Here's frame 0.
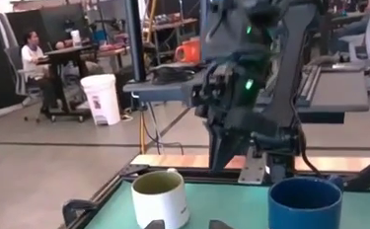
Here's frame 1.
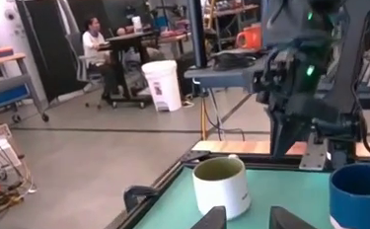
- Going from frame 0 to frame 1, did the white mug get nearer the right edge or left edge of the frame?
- Right edge
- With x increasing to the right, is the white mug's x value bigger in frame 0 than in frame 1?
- No
